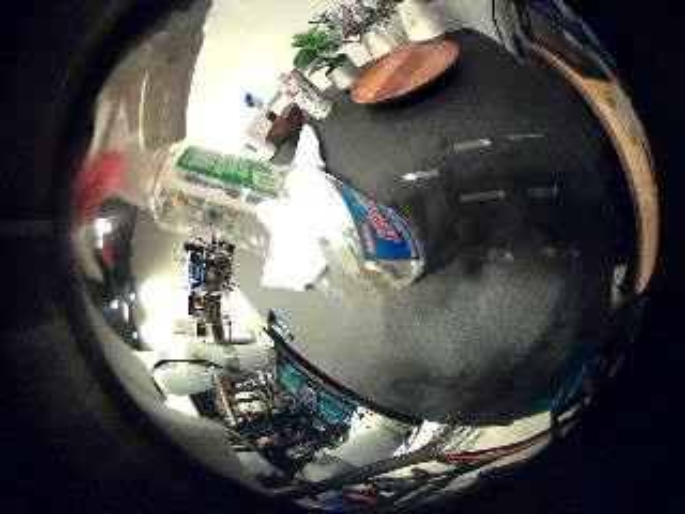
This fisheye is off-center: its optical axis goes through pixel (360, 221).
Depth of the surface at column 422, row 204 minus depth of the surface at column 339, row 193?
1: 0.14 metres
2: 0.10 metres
2
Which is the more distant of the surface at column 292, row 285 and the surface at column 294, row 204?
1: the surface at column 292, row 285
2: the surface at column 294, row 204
1
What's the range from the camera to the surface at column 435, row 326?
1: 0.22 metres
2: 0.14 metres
2
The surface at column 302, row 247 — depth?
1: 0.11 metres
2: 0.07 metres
2
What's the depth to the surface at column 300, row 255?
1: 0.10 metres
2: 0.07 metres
2
